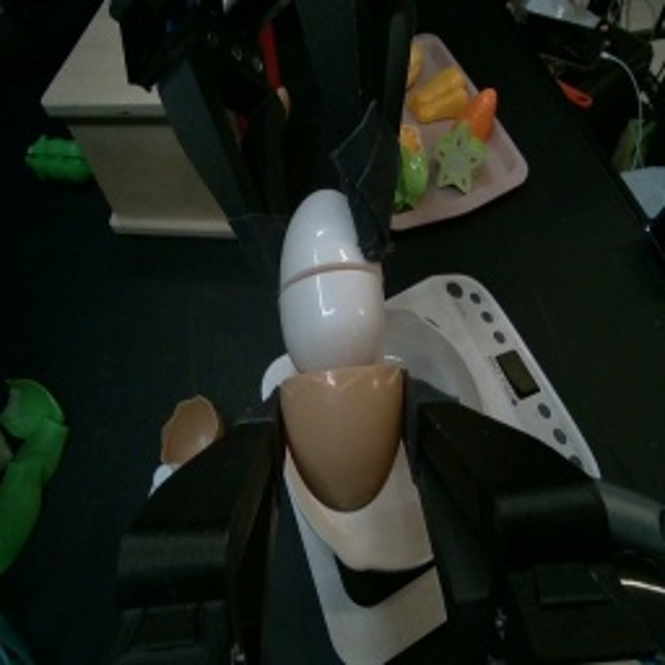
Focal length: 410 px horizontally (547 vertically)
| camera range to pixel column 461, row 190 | 37 cm |
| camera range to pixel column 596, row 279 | 33 cm |
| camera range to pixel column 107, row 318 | 35 cm |
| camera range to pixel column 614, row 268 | 33 cm |
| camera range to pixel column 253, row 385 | 31 cm |
